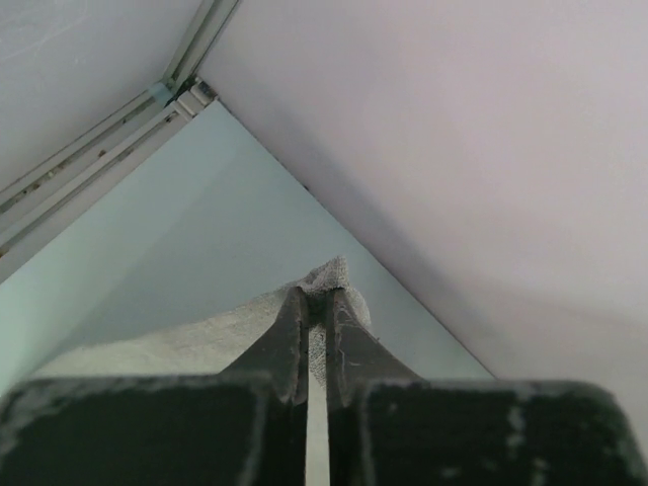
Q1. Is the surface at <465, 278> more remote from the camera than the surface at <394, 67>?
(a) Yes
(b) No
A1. (a) Yes

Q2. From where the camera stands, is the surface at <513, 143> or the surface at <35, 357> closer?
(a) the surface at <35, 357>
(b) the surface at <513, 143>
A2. (a) the surface at <35, 357>

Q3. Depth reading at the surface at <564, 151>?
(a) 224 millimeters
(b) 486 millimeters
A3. (b) 486 millimeters

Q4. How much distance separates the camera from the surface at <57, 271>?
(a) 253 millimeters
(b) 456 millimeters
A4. (b) 456 millimeters

